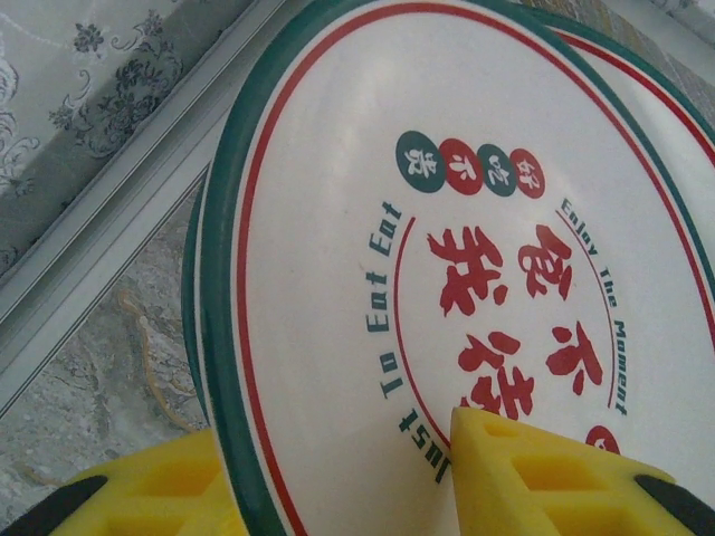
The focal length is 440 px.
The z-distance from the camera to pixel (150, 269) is 6.3 in.
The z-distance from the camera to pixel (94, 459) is 5.9 in.
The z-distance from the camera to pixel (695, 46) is 8.3 in.
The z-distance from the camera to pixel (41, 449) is 5.8 in.
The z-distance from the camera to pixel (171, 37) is 7.7 in.
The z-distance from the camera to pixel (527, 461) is 2.7 in.
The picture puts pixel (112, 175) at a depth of 8.0 in.
